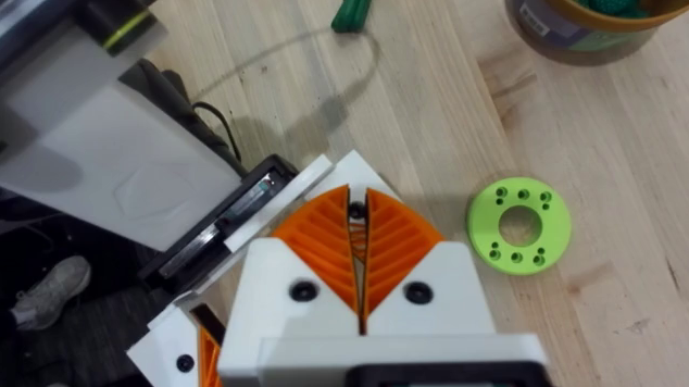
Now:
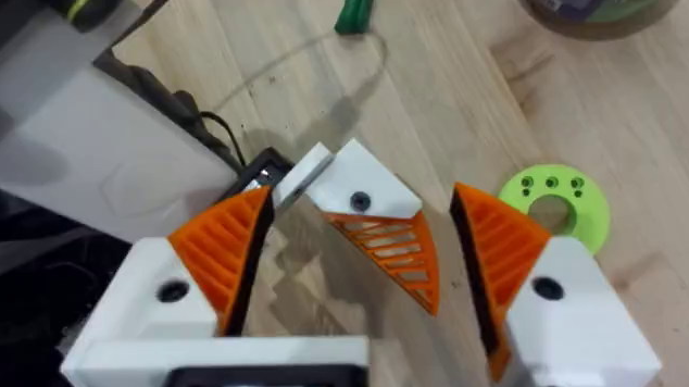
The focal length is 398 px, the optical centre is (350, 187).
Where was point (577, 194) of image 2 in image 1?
[545, 206]
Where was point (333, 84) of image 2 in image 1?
[325, 80]
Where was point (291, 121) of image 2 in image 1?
[281, 112]
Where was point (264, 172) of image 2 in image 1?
[267, 177]
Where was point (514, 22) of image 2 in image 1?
[503, 39]
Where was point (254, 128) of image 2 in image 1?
[243, 116]
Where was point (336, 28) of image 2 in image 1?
[333, 26]
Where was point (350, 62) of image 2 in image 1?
[344, 60]
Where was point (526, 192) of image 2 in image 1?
[500, 202]
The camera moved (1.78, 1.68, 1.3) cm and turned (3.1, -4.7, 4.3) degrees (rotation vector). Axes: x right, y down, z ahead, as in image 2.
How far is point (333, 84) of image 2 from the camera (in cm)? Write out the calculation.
In image 1: (325, 80)
Lens distortion: small
Corrected for the turn = (325, 80) rotated by (-3.1, 4.7, -4.3) degrees = (351, 104)
Disparity in y = 104 - 84 = 20 px
Pixels from centre = 104 - 187 = -83 px
Depth = (focal length * move down - pixels from centre * move ahead) / disparity = (398 * 1.68 - (-83) * 1.3) / 20 = (668.64 - (-107.9)) / 20 = 776.54 / 20 = 38.8 cm
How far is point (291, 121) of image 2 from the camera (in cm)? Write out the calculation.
In image 1: (281, 112)
Lens distortion: small
Corrected for the turn = (281, 112) rotated by (-3.1, 4.7, -4.3) degrees = (310, 139)
Disparity in x = 310 - 291 = 19 px
Pixels from centre = 310 - 350 = -40 px
Depth = (focal length * move right - pixels from centre * move ahead) / disparity = (398 * 1.78 - (-40) * 1.3) / 19 = (708.44 - (-52)) / 19 = 760.44 / 19 = 40.0 cm
